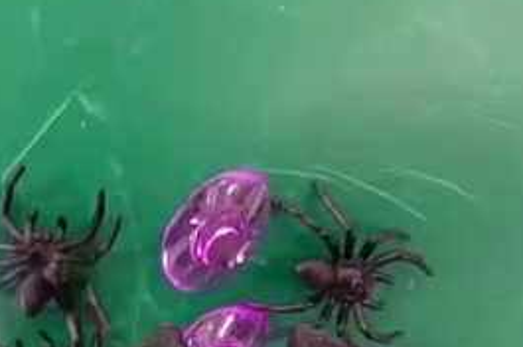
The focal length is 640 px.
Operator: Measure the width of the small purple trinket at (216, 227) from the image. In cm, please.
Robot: 1.5
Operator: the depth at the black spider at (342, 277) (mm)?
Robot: 119
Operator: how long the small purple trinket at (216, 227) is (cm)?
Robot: 2.6
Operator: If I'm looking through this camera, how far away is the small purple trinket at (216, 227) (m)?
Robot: 0.115
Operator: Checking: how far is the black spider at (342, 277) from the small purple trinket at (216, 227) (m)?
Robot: 0.026
